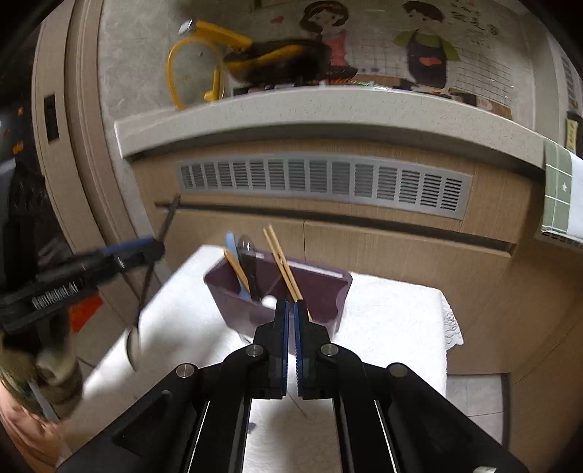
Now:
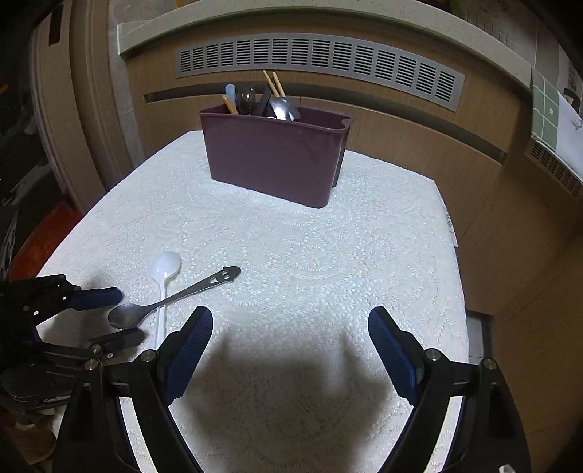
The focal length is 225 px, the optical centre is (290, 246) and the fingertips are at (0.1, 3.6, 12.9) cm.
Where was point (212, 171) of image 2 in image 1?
[227, 322]
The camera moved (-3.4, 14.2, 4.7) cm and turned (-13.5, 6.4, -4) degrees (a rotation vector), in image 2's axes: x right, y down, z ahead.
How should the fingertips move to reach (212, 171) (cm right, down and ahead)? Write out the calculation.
Match in image 1: (227, 322)
Lens distortion: too large to triangulate
Depth ≈ 29.7 cm
Right of the camera ≈ -11.1 cm
Down from the camera ≈ -10.8 cm
Offset = (right, down, depth) − fingertips = (-11.1, -10.8, 29.7) − (0.1, 3.6, 12.9) = (-11.2, -14.4, 16.8) cm
Between the fingers? no
